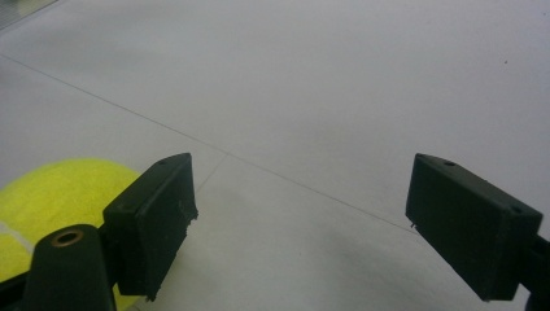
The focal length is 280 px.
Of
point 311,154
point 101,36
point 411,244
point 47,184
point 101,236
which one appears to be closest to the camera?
point 101,236

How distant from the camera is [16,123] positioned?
0.746ft

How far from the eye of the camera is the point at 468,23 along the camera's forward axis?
234 millimetres

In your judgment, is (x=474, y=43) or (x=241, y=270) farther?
(x=474, y=43)

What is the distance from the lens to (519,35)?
216 mm

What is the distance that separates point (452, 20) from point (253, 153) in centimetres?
21.2

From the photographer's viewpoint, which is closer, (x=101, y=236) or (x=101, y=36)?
(x=101, y=236)

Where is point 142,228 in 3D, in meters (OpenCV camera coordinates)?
(-0.031, 0.017, 0.066)

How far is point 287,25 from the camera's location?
0.269 metres

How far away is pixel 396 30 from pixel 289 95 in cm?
11.8

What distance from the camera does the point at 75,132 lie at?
0.211 metres

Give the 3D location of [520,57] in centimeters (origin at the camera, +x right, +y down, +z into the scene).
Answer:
(17.6, -7.0, 20.0)

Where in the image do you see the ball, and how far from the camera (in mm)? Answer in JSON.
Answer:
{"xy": [59, 195], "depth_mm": 102}

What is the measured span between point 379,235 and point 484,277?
7.3 cm

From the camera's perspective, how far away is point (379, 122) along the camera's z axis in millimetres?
179

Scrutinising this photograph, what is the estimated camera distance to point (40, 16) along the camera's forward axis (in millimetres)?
358

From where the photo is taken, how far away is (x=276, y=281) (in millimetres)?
128

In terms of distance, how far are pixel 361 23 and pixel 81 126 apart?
0.250m
